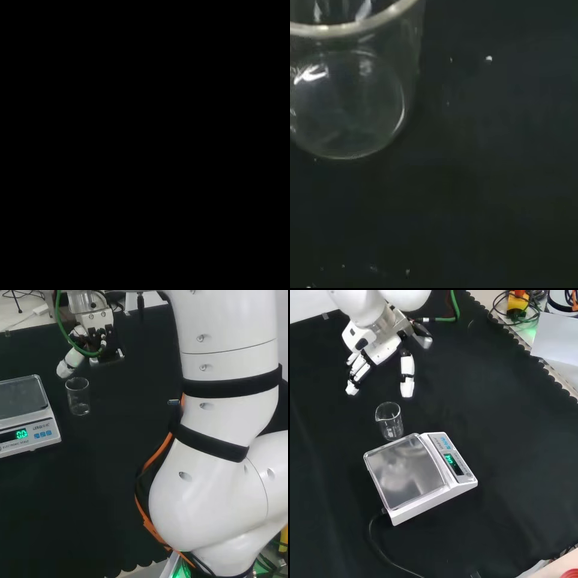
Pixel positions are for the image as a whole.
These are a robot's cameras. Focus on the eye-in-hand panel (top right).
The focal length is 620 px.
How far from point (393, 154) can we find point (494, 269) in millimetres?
63

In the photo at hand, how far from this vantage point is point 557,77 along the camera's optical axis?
290 millimetres

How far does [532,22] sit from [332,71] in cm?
13.1

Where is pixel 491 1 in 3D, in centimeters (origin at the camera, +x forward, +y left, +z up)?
(30.7, -2.8, 7.0)

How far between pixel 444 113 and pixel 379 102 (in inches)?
1.75

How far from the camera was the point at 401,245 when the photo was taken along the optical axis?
0.819ft

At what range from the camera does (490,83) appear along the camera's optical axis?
28.6cm

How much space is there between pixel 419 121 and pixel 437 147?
15 mm

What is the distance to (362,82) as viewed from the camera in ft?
0.718

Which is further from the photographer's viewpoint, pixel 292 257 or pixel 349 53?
pixel 292 257

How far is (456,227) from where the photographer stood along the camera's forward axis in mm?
255

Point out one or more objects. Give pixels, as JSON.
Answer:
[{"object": "beaker", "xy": [327, 22]}]

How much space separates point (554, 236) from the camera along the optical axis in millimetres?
257

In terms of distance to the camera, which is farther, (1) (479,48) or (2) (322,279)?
(1) (479,48)

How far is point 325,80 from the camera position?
0.211 m

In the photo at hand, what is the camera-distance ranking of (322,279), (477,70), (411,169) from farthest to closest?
1. (477,70)
2. (411,169)
3. (322,279)

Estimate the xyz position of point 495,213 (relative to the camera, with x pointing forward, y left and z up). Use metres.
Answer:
(0.259, -0.025, -0.029)

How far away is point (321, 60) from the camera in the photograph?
199mm
